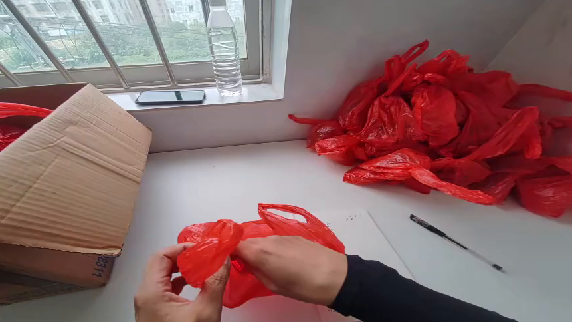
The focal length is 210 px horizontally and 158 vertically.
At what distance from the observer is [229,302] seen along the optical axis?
175mm

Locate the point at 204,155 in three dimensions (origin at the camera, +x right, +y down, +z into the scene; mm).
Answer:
(-258, -23, 637)

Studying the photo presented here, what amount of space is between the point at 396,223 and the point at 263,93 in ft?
1.622

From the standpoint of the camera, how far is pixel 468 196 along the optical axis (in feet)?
1.062

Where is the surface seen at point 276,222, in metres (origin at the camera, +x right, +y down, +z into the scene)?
(-0.013, 0.110, 0.273)

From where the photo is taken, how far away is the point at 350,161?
56.2 centimetres

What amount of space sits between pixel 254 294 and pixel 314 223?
12.5 cm

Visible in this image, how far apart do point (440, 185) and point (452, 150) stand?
18.9cm

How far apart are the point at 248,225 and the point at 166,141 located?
1.628 feet

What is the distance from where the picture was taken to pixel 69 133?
0.253 meters

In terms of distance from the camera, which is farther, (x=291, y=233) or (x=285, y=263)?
(x=291, y=233)

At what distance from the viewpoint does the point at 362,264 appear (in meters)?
0.190

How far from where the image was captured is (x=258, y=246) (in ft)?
0.646

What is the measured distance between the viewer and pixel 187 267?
14.4 centimetres

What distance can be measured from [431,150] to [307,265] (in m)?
0.467

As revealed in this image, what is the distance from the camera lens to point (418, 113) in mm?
465

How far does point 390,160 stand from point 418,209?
0.148 m

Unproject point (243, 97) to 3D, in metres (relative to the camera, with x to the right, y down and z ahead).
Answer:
(-0.112, -0.213, 0.555)

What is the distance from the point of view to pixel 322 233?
0.254 meters
